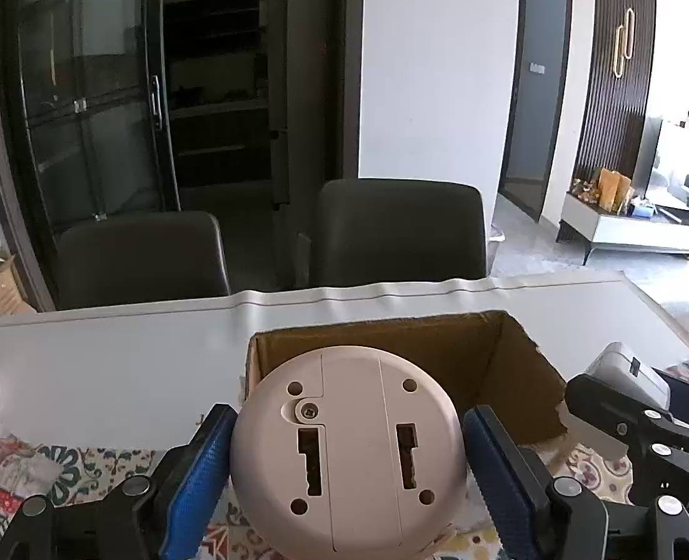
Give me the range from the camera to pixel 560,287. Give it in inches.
roughly 26 inches

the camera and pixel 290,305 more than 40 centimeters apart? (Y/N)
Y

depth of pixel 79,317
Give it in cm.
roughly 57 centimeters

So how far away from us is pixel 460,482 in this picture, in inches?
roughly 4 inches

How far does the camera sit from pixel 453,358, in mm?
roughly 345 millimeters

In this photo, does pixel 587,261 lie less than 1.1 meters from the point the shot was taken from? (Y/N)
N

